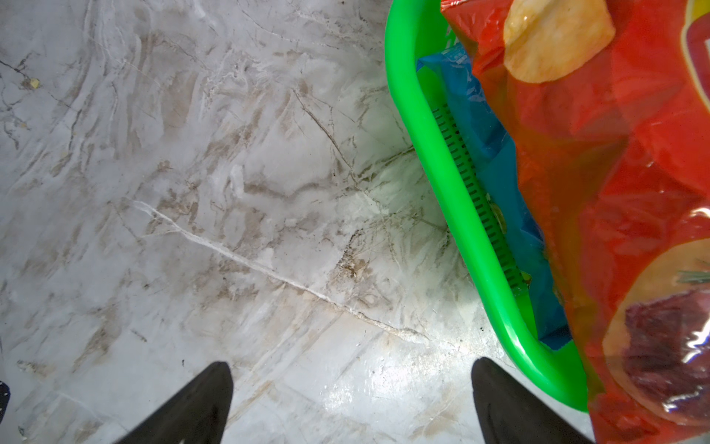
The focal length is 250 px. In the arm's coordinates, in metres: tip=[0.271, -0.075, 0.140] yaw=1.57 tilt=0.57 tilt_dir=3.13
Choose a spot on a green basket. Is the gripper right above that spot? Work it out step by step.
Green basket: pixel (418, 36)
Spot straight below the gripper: (350, 303)
Gap right in the picture ≈ 0.041 m
Gap up in the picture ≈ 0.164 m
Picture right, in the arm's axes = (cos(yaw), sin(yaw)) = (cos(1.57), sin(1.57)) = (0.001, 1.000)
Picture up, in the arm's axes = (-sin(yaw), cos(yaw)) = (-1.000, 0.001)
Move = gap right × picture right + gap up × picture up = 0.041 × (0.001, 1.000) + 0.164 × (-1.000, 0.001) = (-0.164, 0.041) m
New position = tip + move = (0.271, -0.075) + (-0.164, 0.041) = (0.107, -0.034) m
Length of the move = √((-0.164)² + 0.041²) = 0.169 m
Lined up (within 0.02 m)? 0.169 ≥ 0.02, so no
